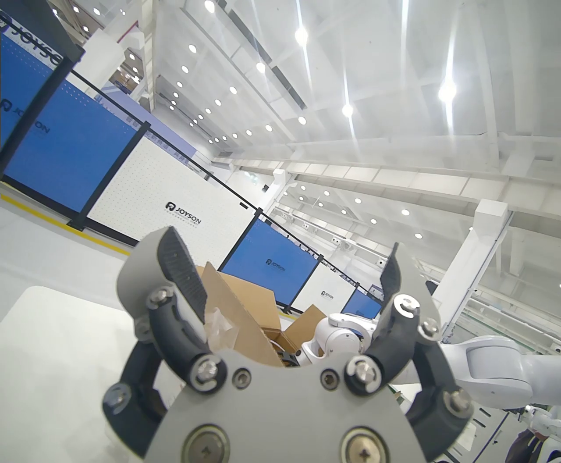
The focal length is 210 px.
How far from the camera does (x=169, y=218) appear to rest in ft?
7.411

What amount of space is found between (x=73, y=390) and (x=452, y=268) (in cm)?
822.0

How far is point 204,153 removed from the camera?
13419 millimetres

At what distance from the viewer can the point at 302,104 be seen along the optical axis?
31.238 ft

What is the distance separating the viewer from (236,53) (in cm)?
874.9

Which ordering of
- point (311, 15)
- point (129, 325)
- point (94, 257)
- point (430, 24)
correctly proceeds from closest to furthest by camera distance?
point (129, 325)
point (94, 257)
point (430, 24)
point (311, 15)

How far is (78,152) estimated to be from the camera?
171.7 centimetres

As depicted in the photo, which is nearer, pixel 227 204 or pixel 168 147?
pixel 168 147

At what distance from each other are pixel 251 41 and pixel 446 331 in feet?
40.497

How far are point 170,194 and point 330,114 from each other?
8.870m

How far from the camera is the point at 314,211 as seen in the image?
41.456 feet

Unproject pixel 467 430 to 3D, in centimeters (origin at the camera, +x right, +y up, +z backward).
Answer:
(129.3, -142.9, -129.6)

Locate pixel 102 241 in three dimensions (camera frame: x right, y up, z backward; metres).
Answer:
(-1.762, -0.100, -1.926)

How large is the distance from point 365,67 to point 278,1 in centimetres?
345.9

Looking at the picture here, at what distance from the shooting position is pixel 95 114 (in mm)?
1699

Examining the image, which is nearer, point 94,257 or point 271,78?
point 94,257

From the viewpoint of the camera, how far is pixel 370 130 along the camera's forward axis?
28.355 ft

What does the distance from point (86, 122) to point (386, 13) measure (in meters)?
7.261

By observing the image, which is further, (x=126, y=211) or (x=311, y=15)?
(x=311, y=15)

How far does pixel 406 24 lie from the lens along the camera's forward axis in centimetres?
496.5

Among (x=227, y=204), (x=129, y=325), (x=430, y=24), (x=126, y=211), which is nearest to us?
(x=129, y=325)

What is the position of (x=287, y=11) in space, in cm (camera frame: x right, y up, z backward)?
(1.0, 705.8, -627.0)

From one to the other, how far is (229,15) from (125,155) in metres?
9.216
